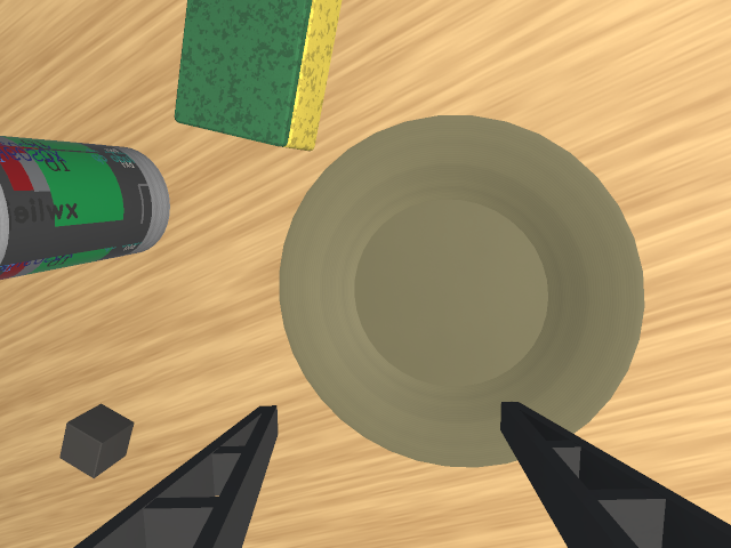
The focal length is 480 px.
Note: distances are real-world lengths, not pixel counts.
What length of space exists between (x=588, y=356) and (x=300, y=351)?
0.139 meters

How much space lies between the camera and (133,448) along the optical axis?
1.051 ft

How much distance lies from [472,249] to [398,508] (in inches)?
6.11

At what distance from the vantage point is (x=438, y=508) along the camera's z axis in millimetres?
264

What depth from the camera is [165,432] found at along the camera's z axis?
0.310m

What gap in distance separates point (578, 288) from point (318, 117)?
14.8 centimetres

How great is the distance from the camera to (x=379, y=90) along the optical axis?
23.2cm

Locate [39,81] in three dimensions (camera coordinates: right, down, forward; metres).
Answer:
(-0.196, -0.116, 0.287)

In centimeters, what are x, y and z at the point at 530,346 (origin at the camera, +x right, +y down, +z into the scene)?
(8.0, 3.5, 23.0)

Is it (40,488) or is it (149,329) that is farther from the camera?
(40,488)

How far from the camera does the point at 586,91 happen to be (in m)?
0.207

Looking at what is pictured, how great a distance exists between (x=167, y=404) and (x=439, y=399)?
177 mm

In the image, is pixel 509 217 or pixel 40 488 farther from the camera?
pixel 40 488

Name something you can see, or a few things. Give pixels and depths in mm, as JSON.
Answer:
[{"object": "sponge", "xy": [257, 67], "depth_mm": 207}, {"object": "block", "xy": [96, 440], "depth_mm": 291}, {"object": "plate", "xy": [459, 287], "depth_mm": 234}]

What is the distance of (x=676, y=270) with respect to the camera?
8.26 inches

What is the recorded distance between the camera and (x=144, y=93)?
0.880 ft

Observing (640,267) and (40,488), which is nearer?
(640,267)

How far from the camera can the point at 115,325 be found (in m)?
0.305
